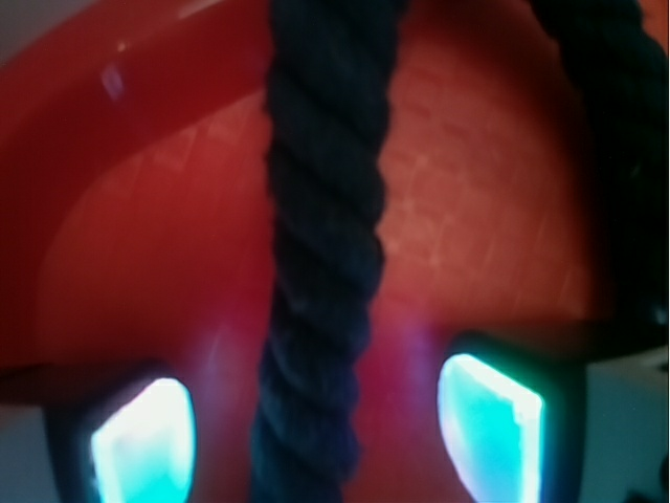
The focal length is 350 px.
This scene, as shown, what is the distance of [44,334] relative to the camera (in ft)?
0.219

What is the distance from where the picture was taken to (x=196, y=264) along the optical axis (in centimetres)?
7.3

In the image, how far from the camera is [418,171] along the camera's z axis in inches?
3.04

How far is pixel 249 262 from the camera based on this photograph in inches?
2.93

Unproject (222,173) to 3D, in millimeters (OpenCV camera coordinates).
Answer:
(-20, -18, 73)

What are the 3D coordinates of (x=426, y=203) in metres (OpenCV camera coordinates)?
(0.024, -0.012, 0.077)

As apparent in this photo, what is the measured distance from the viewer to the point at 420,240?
76mm

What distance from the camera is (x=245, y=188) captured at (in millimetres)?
74

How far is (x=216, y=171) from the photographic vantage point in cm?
7.3

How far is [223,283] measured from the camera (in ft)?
0.243

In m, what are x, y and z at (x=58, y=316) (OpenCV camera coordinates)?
(-0.053, 0.012, 0.067)

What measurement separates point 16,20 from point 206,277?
0.065 metres

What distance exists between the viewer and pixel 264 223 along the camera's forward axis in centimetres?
7.4
